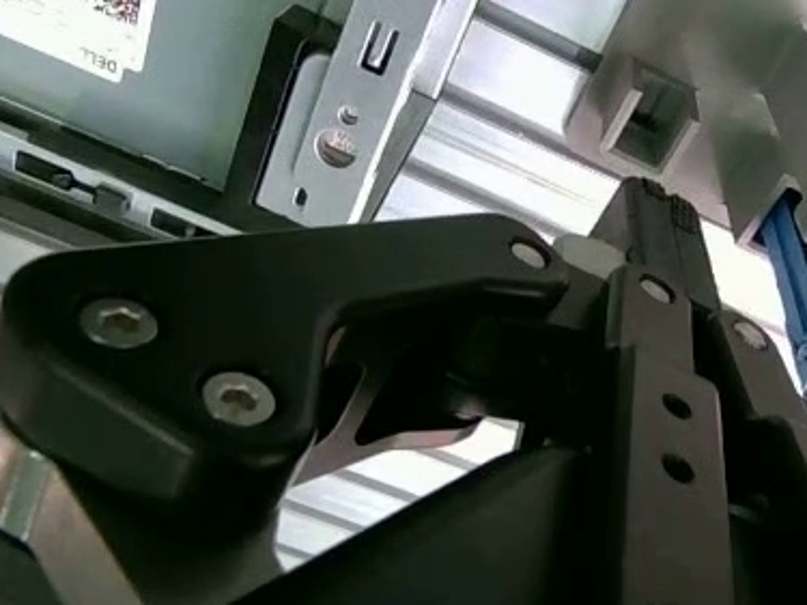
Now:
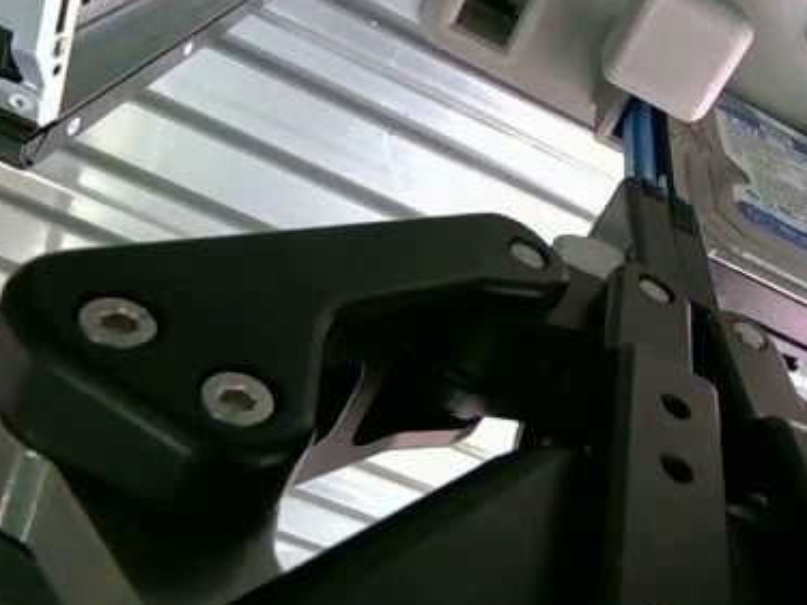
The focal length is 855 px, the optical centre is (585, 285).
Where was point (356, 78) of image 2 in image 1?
[500, 183]
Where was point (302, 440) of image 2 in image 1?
on the gripper
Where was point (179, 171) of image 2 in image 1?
hidden
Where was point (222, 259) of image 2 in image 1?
on the gripper
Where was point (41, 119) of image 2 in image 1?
hidden
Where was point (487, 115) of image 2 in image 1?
hidden
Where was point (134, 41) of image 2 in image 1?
hidden
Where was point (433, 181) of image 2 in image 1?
hidden
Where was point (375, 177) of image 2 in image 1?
hidden
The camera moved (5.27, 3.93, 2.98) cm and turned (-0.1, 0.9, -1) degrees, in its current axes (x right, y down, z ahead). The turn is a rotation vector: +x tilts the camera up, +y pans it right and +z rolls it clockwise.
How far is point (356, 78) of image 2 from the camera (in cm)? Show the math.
Match in image 1: (500, 183)
Lens distortion: small
Corrected for the turn = (500, 183) rotated by (0.1, -0.9, 1) degrees = (488, 180)
Shift in x = 488 − 356 = 132 px
Pixels from centre = 488 − 585 = -97 px
Depth = (focal length × move right − pixels from centre × move ahead) / shift = (855 × 5.27 − (-97) × 2.98) / 132 = (4505.85 − (-289.06)) / 132 = 4794.91 / 132 = 36.3 cm
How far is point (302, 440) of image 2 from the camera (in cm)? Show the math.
Match in image 1: it moves with the camera, so can't triangulate
Depth ≈ 7.4 cm
